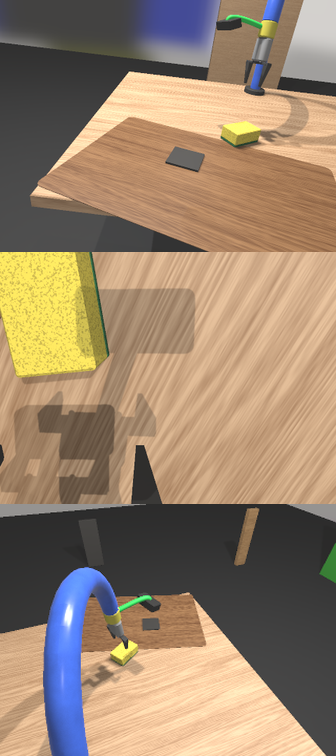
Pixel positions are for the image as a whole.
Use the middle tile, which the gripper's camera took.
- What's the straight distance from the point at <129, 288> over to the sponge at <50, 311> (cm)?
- I'd say 6.3 cm.
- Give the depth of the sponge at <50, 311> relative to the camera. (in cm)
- The camera is 24.6 cm from the sponge at <50, 311>.
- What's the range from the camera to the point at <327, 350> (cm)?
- About 27.7 cm.
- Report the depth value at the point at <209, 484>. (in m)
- Roughly 0.318 m from the viewpoint.
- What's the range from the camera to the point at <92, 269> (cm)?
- About 27.0 cm from the camera.
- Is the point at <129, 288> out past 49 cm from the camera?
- No
